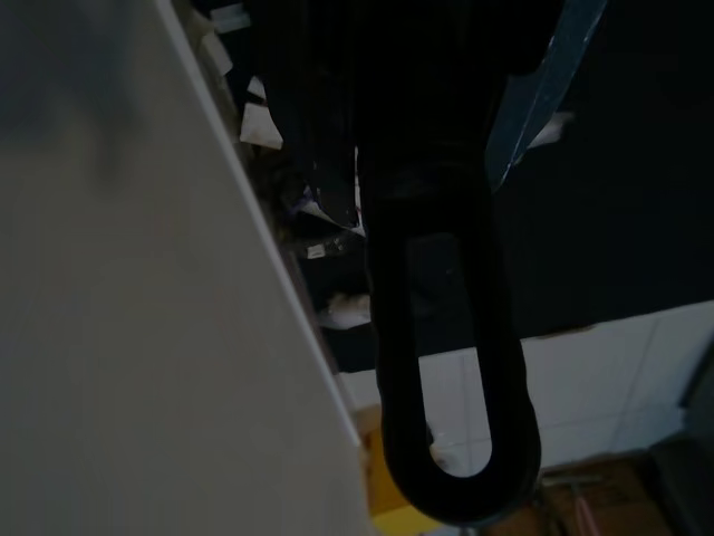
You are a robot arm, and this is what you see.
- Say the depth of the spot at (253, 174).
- Around 71.1 centimeters
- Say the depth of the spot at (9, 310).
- Around 23.3 centimeters
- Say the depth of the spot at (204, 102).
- Around 61.0 centimeters
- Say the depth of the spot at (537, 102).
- Around 6.9 centimeters
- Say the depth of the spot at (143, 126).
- Around 42.9 centimeters
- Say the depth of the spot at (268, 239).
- Around 76.9 centimeters
